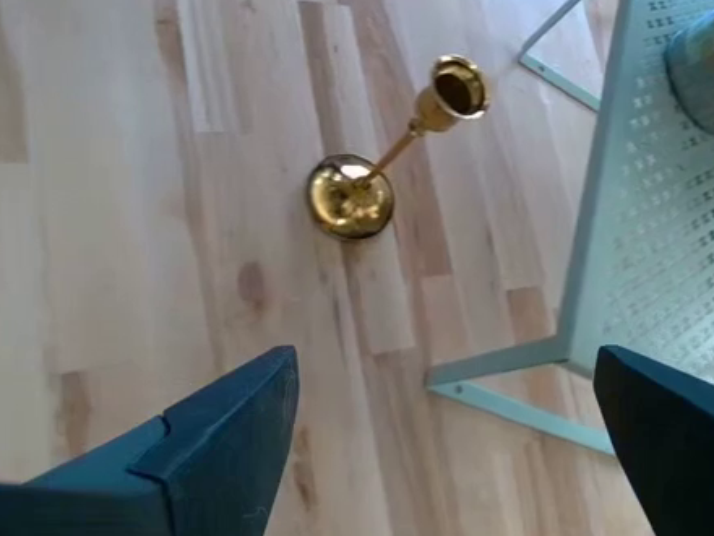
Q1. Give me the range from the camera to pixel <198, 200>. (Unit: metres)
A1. 0.36 m

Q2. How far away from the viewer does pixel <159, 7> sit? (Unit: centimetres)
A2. 38 cm

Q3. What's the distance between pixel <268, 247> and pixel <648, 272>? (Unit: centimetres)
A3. 24 cm

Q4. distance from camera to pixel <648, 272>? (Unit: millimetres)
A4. 271 mm

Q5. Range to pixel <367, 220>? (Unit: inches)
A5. 15 in

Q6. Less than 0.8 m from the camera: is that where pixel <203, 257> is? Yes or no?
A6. yes

